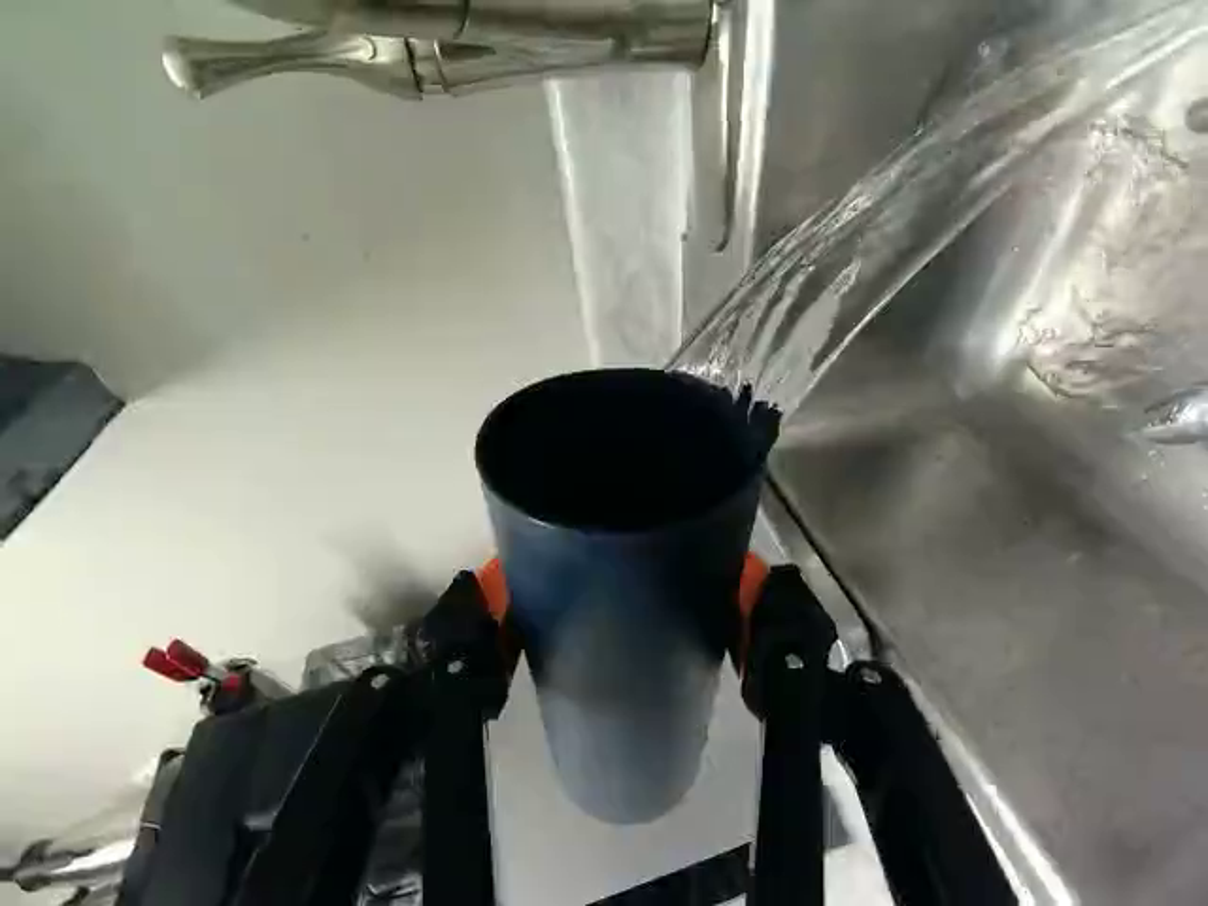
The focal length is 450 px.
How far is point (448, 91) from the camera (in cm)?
23.9
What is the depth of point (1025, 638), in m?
0.236
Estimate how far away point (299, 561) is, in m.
0.582
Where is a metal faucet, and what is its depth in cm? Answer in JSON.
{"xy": [350, 48], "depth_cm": 21.4}
